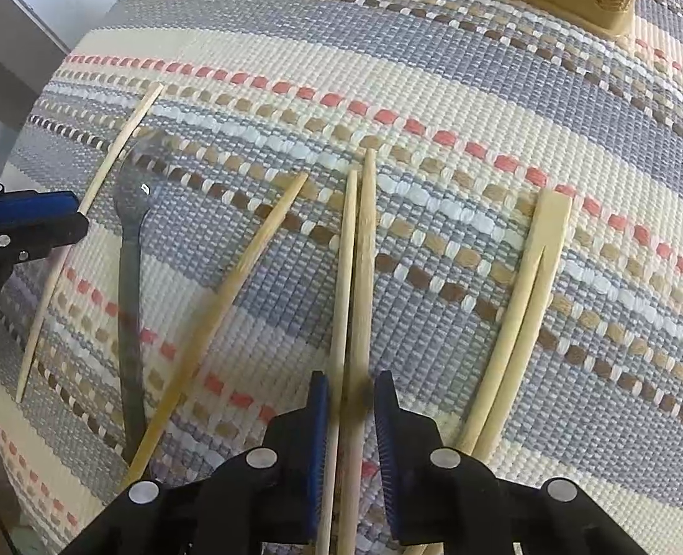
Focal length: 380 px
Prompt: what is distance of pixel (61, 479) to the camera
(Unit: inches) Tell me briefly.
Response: The image puts pixel (61, 479) at a depth of 5.7 in.

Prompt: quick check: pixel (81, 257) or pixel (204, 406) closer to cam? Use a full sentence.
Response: In the comparison between pixel (81, 257) and pixel (204, 406), the closer to the camera is pixel (204, 406).

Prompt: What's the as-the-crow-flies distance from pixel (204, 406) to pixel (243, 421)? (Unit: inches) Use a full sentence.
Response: The direct distance between pixel (204, 406) and pixel (243, 421) works out to 0.7 in.

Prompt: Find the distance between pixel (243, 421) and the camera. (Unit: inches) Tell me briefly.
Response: The camera depth at pixel (243, 421) is 5.3 in.

